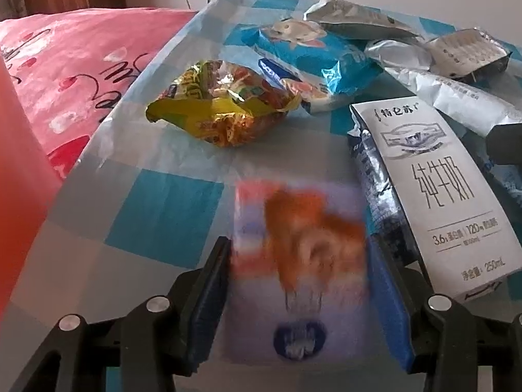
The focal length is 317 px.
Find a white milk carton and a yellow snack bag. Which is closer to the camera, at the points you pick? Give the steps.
White milk carton: at (438, 186), depth ~ 14.3 cm
Yellow snack bag: at (222, 104), depth ~ 18.3 cm
Comparison: 14.3 < 18.3
Closer: white milk carton
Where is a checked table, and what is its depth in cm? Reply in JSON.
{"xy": [180, 207], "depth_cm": 16.4}
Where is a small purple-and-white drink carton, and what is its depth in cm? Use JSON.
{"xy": [299, 259], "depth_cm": 9.8}
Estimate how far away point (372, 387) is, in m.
0.109
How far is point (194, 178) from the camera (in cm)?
17.9
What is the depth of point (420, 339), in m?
0.064
